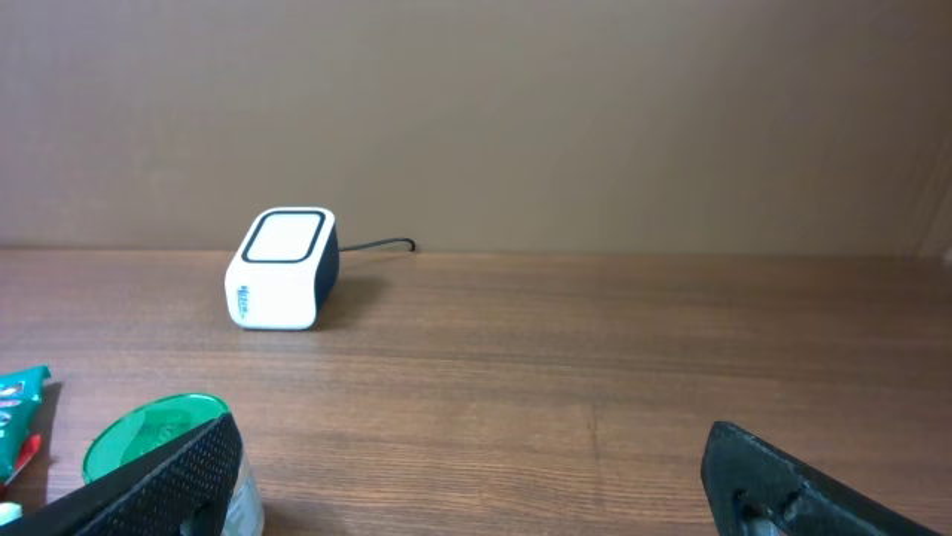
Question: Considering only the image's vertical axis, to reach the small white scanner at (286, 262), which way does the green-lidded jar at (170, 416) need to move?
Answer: Up.

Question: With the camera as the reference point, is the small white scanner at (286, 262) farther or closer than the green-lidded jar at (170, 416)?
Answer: Farther.

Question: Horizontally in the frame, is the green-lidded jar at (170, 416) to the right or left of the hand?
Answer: Left.

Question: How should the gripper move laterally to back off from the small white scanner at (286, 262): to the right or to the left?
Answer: Right.

